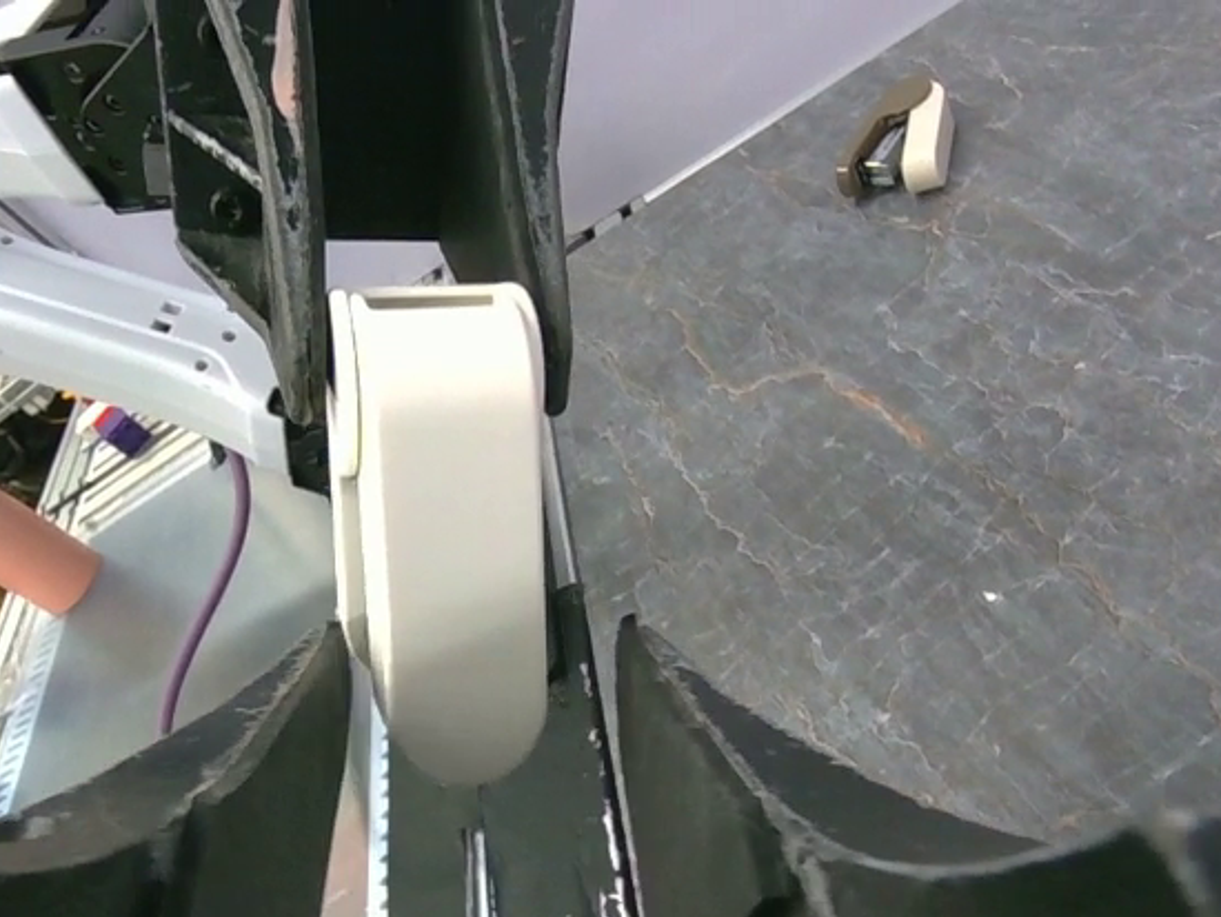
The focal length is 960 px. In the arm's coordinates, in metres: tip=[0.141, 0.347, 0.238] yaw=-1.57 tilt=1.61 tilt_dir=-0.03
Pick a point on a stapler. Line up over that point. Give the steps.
Stapler: pixel (897, 156)
Going straight down, the gripper lands at: (480, 643)
Error right in the image ≈ 0.112 m
Error up in the image ≈ 0.377 m
Image right, in the arm's axes = (cos(yaw), sin(yaw)) = (cos(-1.57), sin(-1.57)) = (0.001, -1.000)
Image up, in the arm's axes = (-sin(yaw), cos(yaw)) = (1.000, 0.001)
Move = error right · image right + error up · image up = 0.112 · (0.001, -1.000) + 0.377 · (1.000, 0.001) = (0.377, -0.112) m
Target = tip + move = (0.141, 0.347) + (0.377, -0.112) = (0.518, 0.235) m
Length of the move = √(0.377² + (-0.112)²) = 0.393 m
Lined up before moving (within 0.02 m)? 0.393 ≥ 0.02, so no
